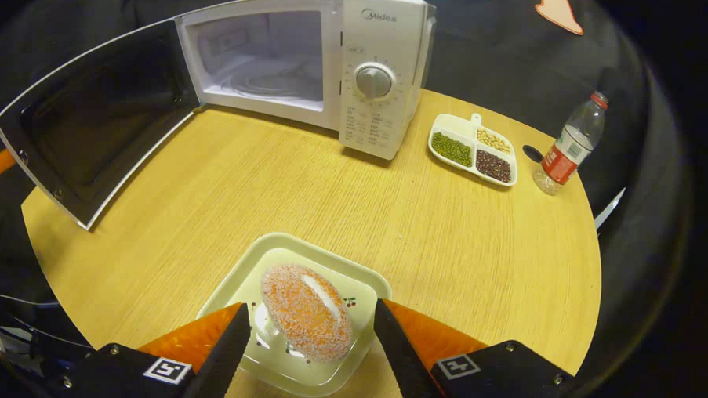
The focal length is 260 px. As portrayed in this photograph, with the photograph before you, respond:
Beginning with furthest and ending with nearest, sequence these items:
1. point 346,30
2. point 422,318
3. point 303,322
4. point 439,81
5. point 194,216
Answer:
1. point 439,81
2. point 194,216
3. point 346,30
4. point 303,322
5. point 422,318

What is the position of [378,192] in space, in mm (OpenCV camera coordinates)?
(29, -9, 298)

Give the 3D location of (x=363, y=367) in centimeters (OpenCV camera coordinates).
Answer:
(1.6, 16.3, 17.1)

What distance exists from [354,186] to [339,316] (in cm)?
17.8

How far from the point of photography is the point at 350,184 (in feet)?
0.989

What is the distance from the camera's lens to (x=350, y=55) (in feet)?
0.721

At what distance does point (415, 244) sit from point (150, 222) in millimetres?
315

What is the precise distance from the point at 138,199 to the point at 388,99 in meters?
0.354

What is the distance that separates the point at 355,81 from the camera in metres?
0.243

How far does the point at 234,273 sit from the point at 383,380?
6.95 inches

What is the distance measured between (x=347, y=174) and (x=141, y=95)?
1.203 feet

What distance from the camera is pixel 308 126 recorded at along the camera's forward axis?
14.62 inches

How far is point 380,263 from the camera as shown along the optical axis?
23.8cm

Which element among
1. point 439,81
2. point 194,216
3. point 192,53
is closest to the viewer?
point 194,216

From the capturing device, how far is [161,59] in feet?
0.870

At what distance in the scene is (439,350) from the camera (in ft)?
0.291

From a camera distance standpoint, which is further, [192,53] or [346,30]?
[192,53]

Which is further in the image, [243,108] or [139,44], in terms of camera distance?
[243,108]

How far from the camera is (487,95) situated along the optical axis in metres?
0.560

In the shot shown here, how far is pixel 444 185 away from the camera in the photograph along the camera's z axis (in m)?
0.318

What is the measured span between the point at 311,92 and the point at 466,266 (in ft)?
1.121

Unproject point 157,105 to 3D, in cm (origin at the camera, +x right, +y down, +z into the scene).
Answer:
(-33.0, -19.3, 30.7)

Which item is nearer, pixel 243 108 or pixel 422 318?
pixel 422 318
